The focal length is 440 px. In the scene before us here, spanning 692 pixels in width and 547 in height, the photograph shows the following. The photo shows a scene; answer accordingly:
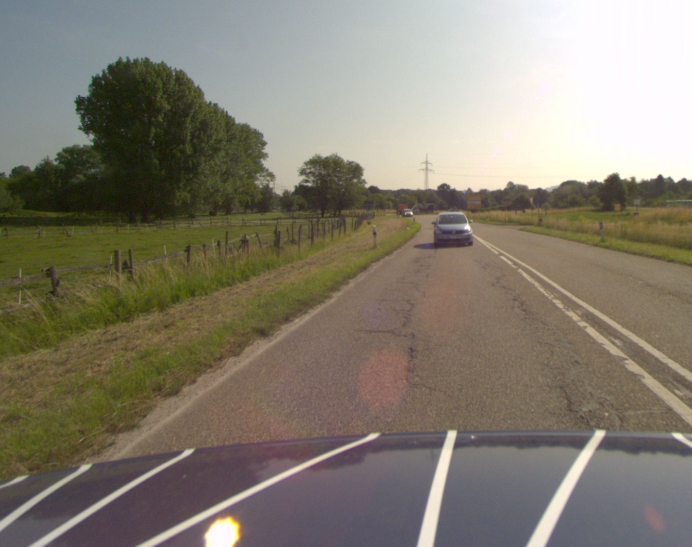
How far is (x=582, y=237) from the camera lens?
66.1 ft

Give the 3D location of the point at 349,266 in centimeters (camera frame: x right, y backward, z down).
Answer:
(25, -1406, -22)

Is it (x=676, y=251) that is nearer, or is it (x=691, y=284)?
(x=691, y=284)

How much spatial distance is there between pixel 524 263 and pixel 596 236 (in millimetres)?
10204

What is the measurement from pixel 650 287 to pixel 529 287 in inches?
97.6

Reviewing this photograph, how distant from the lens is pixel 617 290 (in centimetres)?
789

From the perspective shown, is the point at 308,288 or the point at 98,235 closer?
the point at 308,288

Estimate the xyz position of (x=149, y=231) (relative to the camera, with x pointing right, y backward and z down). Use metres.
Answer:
(-25.40, -67.65, -6.21)

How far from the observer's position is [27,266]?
31.0 metres

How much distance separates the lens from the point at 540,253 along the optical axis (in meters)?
15.3

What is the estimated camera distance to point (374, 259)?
14635mm

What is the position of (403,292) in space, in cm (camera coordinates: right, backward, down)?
(127, -922, 39)

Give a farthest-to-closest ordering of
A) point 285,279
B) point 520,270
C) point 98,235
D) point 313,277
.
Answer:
point 98,235, point 285,279, point 313,277, point 520,270

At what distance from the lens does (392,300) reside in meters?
8.51

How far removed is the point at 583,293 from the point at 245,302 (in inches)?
264

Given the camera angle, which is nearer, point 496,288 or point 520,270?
point 496,288

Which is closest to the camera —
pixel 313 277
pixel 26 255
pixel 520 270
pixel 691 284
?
pixel 691 284

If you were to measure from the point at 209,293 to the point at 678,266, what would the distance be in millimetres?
12559

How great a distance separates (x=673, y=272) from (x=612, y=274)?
1.67 m

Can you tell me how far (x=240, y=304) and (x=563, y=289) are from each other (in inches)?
254

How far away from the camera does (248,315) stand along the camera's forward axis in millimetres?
8083

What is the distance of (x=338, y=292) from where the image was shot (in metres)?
9.29

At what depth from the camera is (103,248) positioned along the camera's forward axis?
139ft
